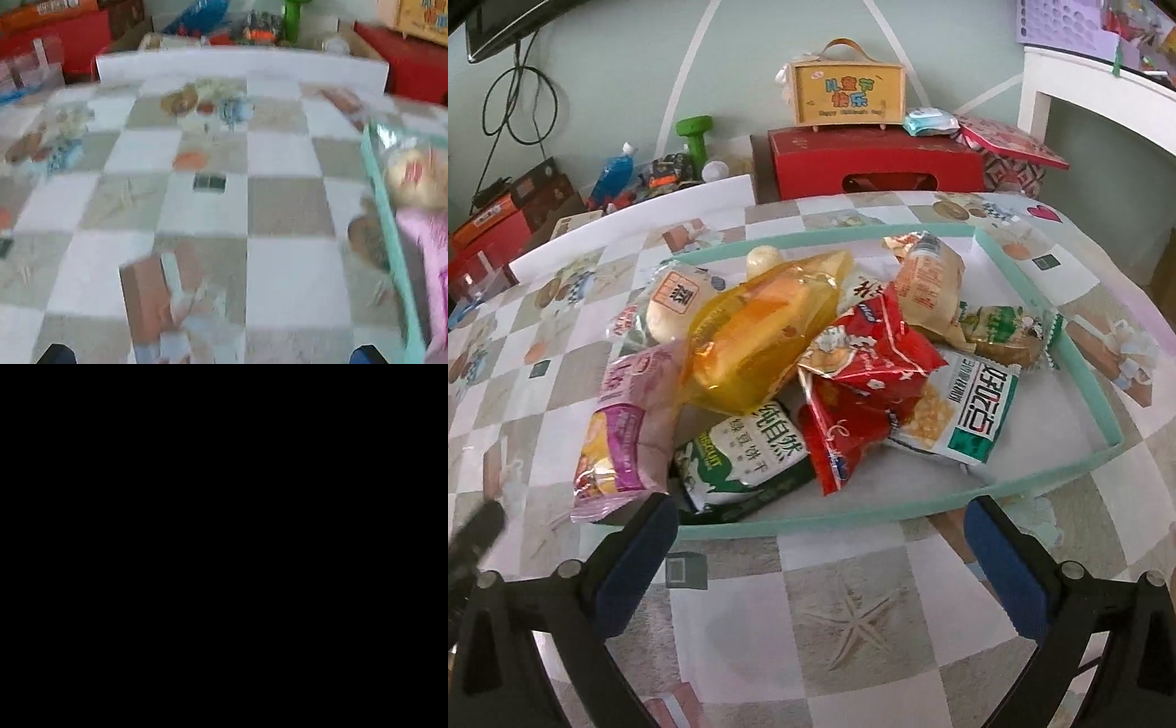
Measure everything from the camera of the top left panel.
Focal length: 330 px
Operator: The yellow gift case located at (437, 12) is it farther from camera than the checkered desk located at (191, 228)?
Options: No | Yes
Robot: Yes
Operator: The surface at (114, 154) is it farther from camera than the teal-rimmed tray located at (390, 228)?
Options: No | Yes
Robot: Yes
Operator: The surface at (124, 340) is it farther from camera than the surface at (114, 125)?
Options: Yes | No
Robot: No
Operator: Estimate how far from the lens the surface at (333, 281) is.
Options: 18.8cm | 40.1cm
Robot: 18.8cm
Operator: In this picture, how far from the camera is the surface at (316, 298)?
Options: 8.8cm | 36.4cm | 17.9cm | 74.1cm
Robot: 17.9cm
Operator: How far is the surface at (78, 261) from where the picture was taken?
Options: 12.4cm | 52.8cm | 20.1cm | 32.5cm
Robot: 20.1cm
